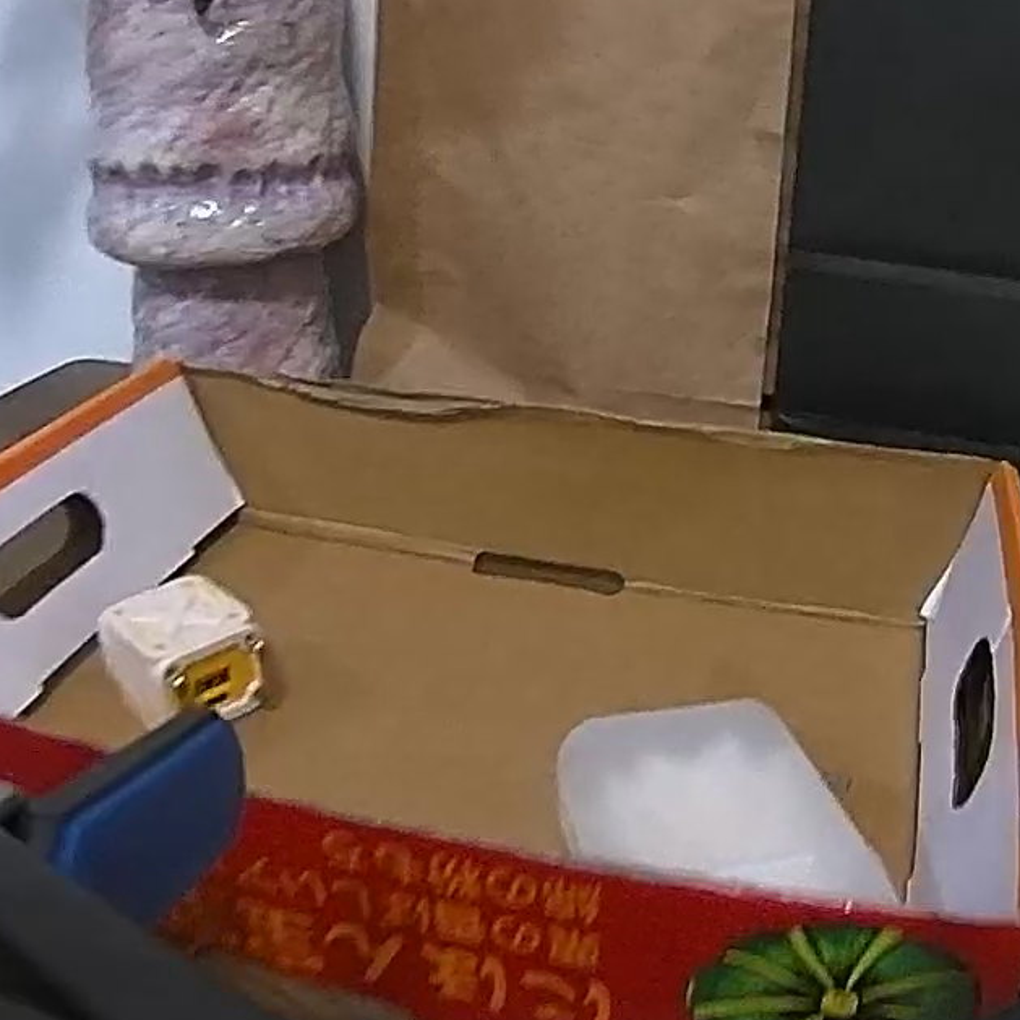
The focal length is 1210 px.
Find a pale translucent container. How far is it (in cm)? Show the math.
Location: (712, 793)
Edges: (558, 765), (842, 808)
Size in the image = sqrt((842 - 558)**2 + (808 - 765)**2) = 287 px
Actual size ~ 7.2 cm
Depth = focal length * actual size / size in the image = 1210 * 7.2 / 287 = 30.4 cm
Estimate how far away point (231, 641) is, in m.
0.35
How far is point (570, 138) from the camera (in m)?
0.49
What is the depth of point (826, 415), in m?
0.46
